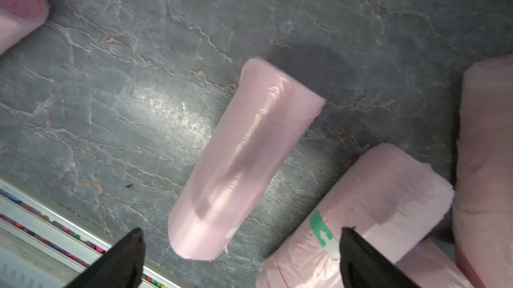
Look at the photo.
In gripper-forward terms, how far away is the pink roll at <273, 109> from the tips?
[A] 16 mm [B] 54 mm [C] 9 mm [D] 29 mm

D

Is the pink roll at <273, 109> rightward of where the gripper currently is?
[A] No [B] Yes

B

